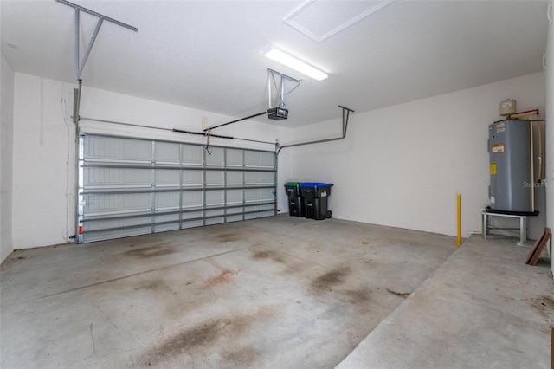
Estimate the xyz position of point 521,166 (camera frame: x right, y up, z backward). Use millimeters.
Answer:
(3762, 273, -3510)

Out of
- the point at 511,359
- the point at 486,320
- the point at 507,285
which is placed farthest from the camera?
the point at 507,285

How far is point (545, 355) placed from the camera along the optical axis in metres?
1.34

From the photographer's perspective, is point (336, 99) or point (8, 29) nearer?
point (8, 29)

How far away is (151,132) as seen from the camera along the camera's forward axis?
5246 mm

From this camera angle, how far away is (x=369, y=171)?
239 inches

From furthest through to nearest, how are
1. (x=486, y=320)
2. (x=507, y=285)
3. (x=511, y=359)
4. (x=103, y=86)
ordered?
(x=103, y=86) → (x=507, y=285) → (x=486, y=320) → (x=511, y=359)

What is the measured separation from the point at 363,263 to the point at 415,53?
121 inches

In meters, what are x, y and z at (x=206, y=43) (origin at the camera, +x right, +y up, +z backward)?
(-0.94, 1.88, -3.04)

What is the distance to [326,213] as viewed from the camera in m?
6.73

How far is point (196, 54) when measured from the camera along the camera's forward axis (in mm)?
3303

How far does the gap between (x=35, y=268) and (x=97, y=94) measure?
3.32 meters

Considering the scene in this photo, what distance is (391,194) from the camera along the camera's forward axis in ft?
18.4

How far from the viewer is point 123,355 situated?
1587mm

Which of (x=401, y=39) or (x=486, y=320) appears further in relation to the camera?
(x=401, y=39)

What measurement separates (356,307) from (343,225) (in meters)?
3.77

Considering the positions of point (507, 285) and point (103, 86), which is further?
point (103, 86)

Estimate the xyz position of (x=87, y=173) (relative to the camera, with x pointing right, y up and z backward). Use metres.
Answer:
(-3.69, 0.21, -4.45)

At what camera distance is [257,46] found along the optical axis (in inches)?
121

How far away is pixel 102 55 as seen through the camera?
11.0 ft

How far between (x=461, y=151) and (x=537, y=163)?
1084 millimetres

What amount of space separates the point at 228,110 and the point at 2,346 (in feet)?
17.8

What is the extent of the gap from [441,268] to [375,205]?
11.2 ft
